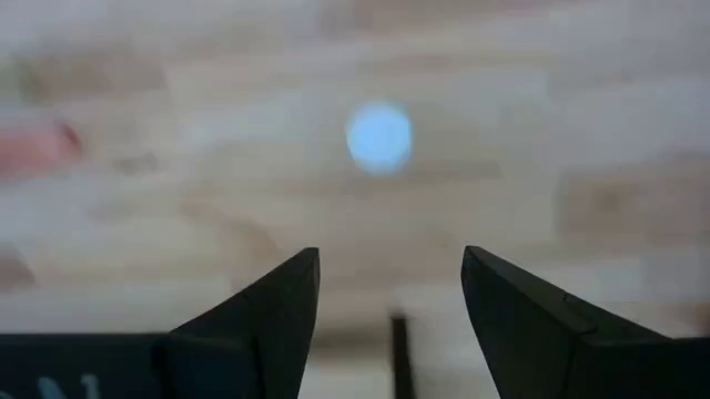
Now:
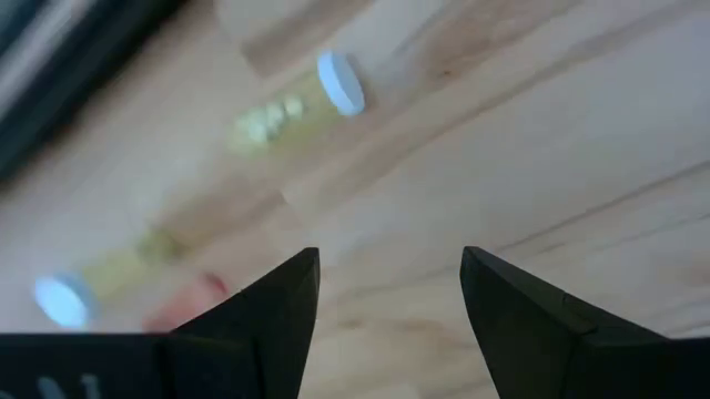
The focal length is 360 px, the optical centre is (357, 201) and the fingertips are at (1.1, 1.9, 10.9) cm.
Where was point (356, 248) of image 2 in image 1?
[214, 147]
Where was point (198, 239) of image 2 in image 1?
[65, 89]
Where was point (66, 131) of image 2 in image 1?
out of view
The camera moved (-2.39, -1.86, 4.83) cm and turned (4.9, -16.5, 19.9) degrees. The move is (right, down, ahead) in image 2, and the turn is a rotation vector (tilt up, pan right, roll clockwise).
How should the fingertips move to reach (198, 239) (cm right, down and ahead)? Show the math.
Match in image 1: (65, 89)
Lens distortion: small
Corrected for the turn = (65, 89) rotated by (-4.9, 16.5, -19.9) degrees = (197, 208)
Shift in y = 208 - 239 = -31 px
Pixels from centre = 208 - 201 = 7 px
Depth = (focal length × move down - pixels from centre × move ahead) / shift = (360 × (-1.86) - 7 × 4.83) / (-31) = (-669.6 - 33.81) / (-31) = -703.41 / (-31) = 22.7 cm
Right of the camera = (x - centre x) × depth / focal length = (198 - 357) × 22.7 / 360 = -10.0 cm
Down from the camera = (y - centre y) × depth / focal length = (239 - 201) × 22.7 / 360 = 2.4 cm
From the fingertips = (right, down, depth) - fingertips = (-10.0, 2.4, 22.7) - (1.1, 1.9, 10.9) = (-11.1, 0.5, 11.8) cm
Between the fingers? no
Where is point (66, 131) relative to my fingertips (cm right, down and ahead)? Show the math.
Match in image 1: out of view, so can't triangulate
Depth by eye ≈ 22.2 cm
Right of the camera ≈ -18.2 cm
Down from the camera ≈ -4.4 cm
From the fingertips = (right, down, depth) - fingertips = (-18.2, -4.4, 22.2) - (1.1, 1.9, 10.9) = (-19.3, -6.3, 11.3) cm
Between the fingers? no
